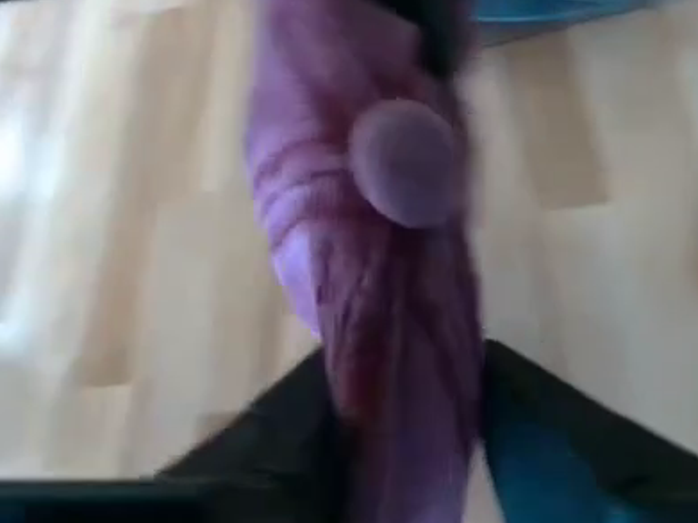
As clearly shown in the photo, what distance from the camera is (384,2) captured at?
0.301ft

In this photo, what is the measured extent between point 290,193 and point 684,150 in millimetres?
285

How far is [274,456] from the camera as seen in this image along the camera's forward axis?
6.3cm

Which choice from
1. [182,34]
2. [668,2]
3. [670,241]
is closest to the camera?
[670,241]

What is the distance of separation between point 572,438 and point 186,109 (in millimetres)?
379

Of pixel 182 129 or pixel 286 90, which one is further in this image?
pixel 182 129

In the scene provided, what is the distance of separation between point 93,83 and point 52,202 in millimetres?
102

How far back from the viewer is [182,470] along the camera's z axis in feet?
0.200

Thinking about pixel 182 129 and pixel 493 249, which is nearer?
pixel 493 249

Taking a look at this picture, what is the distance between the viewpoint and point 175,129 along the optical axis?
1.289 feet

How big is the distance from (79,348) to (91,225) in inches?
3.26

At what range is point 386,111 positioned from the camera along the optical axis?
0.266 ft

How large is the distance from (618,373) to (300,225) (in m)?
0.225

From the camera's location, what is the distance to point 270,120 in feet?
0.293

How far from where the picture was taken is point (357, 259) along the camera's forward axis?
0.264 feet

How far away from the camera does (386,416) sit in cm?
8.1

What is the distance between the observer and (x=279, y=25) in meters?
0.091

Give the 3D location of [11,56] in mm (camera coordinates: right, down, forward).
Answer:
(-270, -165, 473)

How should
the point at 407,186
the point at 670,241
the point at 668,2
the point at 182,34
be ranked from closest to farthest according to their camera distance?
the point at 407,186 < the point at 670,241 < the point at 668,2 < the point at 182,34

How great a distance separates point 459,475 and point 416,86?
2.35 inches

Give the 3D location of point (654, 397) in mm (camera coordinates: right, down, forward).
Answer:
(136, 61, 251)

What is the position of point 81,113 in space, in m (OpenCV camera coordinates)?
(-0.192, -0.107, 0.423)

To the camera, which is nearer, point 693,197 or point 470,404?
point 470,404
